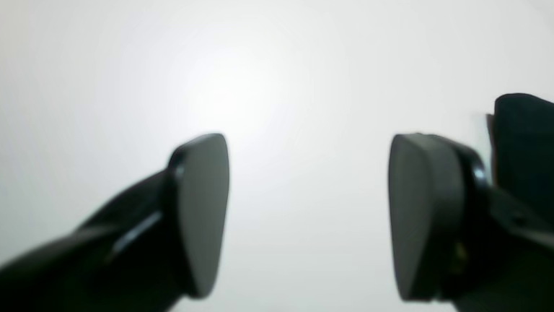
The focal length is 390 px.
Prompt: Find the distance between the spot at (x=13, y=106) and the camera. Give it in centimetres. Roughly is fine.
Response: 19

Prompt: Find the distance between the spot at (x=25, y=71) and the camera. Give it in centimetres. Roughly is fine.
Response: 20

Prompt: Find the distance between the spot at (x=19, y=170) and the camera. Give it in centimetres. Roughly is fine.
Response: 18

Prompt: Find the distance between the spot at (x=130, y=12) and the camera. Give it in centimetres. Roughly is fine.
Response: 23

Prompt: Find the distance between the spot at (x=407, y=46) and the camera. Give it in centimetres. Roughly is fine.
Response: 26

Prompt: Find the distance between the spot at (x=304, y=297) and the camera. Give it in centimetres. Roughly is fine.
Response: 19

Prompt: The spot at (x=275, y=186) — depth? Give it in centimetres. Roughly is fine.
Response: 20

